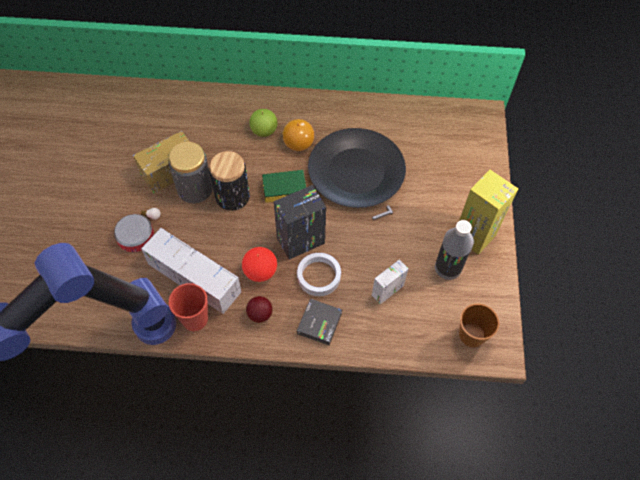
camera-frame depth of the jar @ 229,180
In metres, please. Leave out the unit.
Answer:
1.49
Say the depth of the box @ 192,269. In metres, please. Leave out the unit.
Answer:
1.44
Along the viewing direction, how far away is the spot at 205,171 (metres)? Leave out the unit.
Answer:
1.53
